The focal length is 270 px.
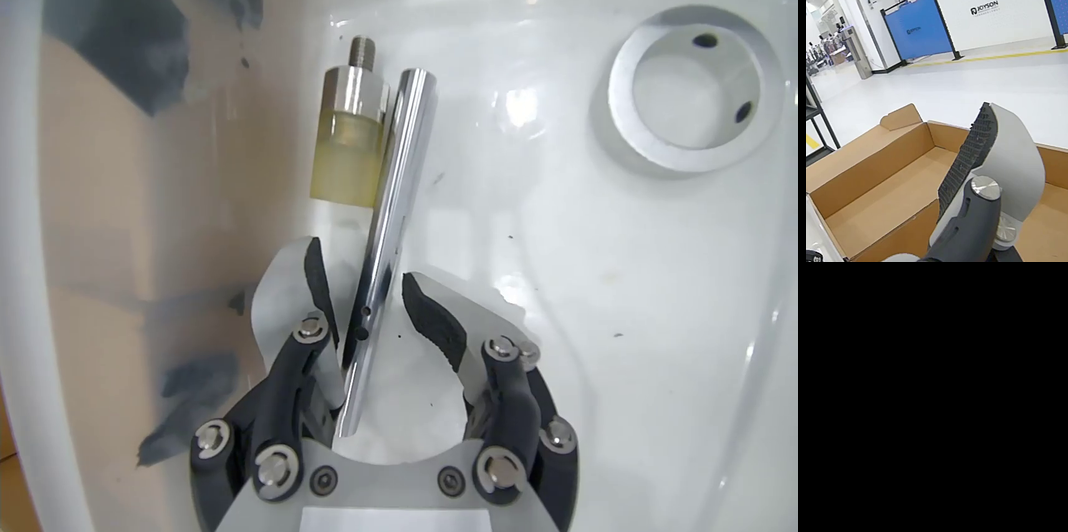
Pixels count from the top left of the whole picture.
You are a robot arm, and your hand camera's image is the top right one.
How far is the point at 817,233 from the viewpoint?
0.44 m

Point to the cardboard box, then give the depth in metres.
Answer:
[889, 190], 0.554 metres

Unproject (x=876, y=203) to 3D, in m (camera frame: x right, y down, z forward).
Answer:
(-0.118, 0.146, 0.525)

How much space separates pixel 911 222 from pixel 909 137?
0.853 feet

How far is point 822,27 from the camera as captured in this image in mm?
5021

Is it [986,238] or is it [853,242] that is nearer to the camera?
[986,238]

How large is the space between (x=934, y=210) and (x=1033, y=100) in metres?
2.04

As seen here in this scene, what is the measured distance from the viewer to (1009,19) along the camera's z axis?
11.172ft

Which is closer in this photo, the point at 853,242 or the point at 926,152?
the point at 853,242

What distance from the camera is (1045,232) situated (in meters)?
0.40

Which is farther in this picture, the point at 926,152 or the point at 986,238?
the point at 926,152

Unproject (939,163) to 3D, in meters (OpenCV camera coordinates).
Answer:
(-0.001, 0.070, 0.596)

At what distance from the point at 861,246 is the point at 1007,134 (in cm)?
41.2

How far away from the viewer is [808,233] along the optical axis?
17.64 inches

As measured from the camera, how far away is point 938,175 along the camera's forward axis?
0.56 metres

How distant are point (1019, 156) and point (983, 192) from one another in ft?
0.07

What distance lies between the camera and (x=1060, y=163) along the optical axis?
0.45m

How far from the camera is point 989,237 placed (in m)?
0.08
